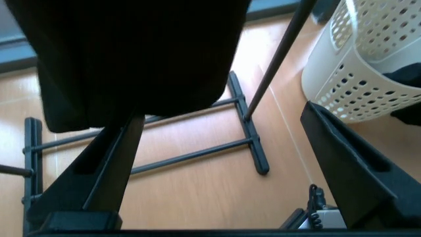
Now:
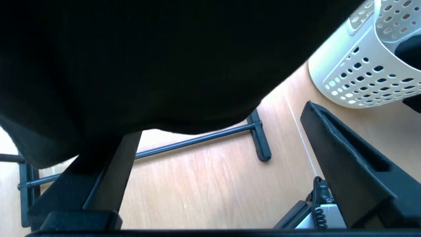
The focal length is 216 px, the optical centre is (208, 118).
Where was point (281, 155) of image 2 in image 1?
[279, 168]
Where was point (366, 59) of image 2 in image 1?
[350, 75]
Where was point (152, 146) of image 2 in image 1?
[153, 160]
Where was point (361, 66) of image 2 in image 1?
[347, 81]
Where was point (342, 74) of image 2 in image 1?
[332, 90]
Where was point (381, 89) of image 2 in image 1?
[368, 102]
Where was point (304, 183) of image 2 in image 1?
[301, 196]
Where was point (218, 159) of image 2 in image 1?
[217, 173]
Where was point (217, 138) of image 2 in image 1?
[217, 152]
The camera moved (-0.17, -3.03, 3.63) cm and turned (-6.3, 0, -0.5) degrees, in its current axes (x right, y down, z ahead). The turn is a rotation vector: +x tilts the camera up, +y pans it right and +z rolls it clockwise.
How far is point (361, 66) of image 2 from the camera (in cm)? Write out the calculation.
Match in image 1: (347, 81)
Lens distortion: small
Corrected for the turn = (347, 81) rotated by (6.3, 0, 0.5) degrees = (351, 57)
Shift in x = 351 − 361 = -10 px
Pixels from centre = 351 − 208 = 143 px
Depth = (focal length × move right − pixels from centre × move ahead) ÷ shift = (216 × (-0.17) − 143 × 3.63) ÷ (-10) = (-36.72 − 519.09) ÷ (-10) = -555.81 ÷ (-10) = 55.6 cm
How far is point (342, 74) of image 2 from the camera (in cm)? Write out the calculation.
Match in image 1: (332, 90)
Lens distortion: small
Corrected for the turn = (332, 90) rotated by (6.3, 0, 0.5) degrees = (335, 67)
Shift in x = 335 − 342 = -7 px, too small to triangulate
Depth by eye ≈ 63.0 cm
